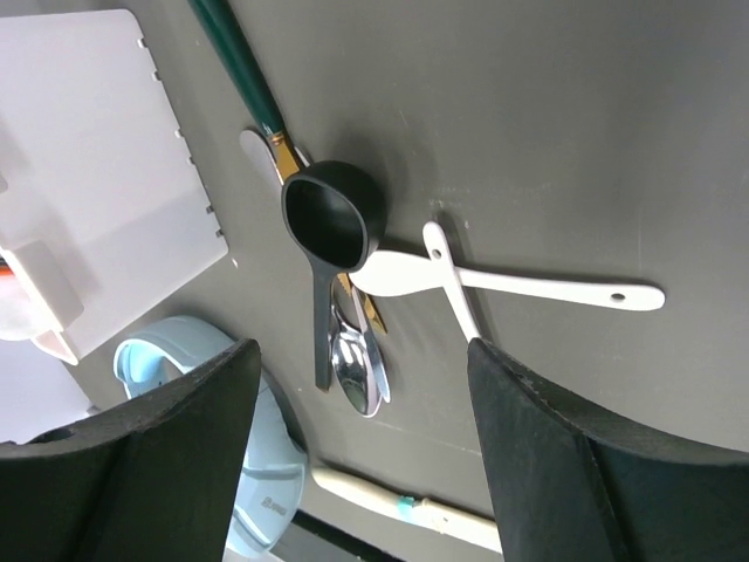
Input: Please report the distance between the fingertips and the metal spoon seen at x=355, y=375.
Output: 0.118 m
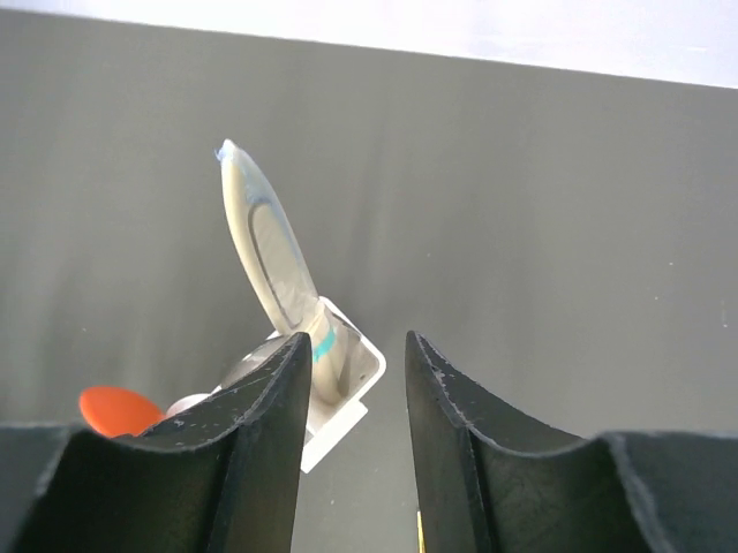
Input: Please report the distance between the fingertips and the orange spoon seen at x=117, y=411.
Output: 0.102 m
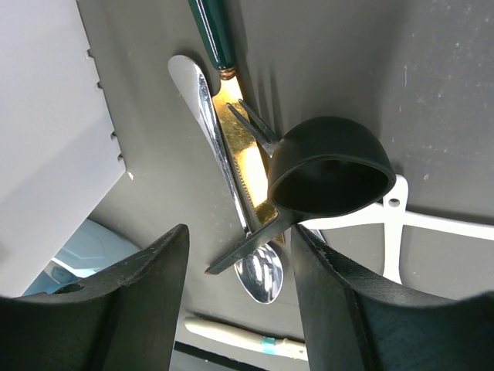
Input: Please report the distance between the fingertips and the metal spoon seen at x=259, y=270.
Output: 0.065 m
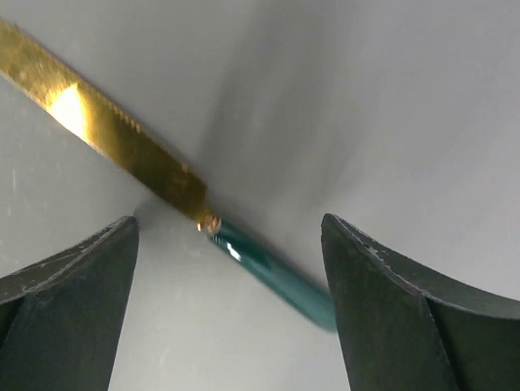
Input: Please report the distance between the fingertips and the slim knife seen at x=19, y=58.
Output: 0.092 m
